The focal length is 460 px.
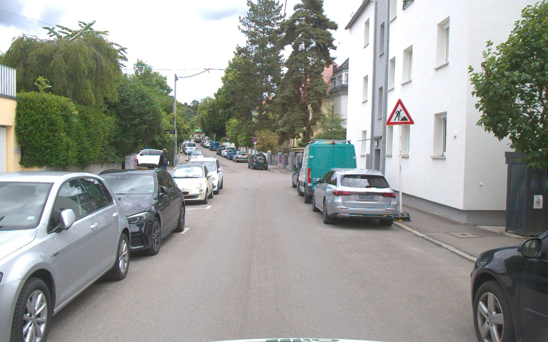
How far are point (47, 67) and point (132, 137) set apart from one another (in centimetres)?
640

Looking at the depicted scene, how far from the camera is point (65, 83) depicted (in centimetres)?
1706

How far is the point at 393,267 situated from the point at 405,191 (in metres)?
10.7

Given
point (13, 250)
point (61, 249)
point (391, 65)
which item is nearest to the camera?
point (13, 250)

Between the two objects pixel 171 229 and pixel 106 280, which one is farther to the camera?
pixel 171 229

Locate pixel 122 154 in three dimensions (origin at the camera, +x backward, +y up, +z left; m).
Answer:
(-23.03, 0.67, 7.81)

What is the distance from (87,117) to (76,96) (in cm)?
90

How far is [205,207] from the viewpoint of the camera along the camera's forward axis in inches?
644

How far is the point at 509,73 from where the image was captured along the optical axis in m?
8.88

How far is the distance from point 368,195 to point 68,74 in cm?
1244

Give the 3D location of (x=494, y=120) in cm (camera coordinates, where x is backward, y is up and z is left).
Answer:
(-956, 95, -448)

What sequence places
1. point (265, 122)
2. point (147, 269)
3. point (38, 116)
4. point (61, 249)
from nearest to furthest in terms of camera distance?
point (61, 249) < point (147, 269) < point (38, 116) < point (265, 122)

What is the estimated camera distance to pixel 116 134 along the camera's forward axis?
21577mm

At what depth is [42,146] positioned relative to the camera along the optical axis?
1480cm

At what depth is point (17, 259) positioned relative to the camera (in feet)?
11.9

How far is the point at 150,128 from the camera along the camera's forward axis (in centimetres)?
2477

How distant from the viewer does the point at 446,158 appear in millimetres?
13876

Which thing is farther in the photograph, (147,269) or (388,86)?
(388,86)

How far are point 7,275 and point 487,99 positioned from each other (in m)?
9.05

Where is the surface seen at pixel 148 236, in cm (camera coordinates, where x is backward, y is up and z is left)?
(-776, -110, 219)

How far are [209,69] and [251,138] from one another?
32471 mm

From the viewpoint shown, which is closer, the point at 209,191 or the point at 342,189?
the point at 342,189

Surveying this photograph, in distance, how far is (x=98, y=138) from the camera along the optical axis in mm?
18933
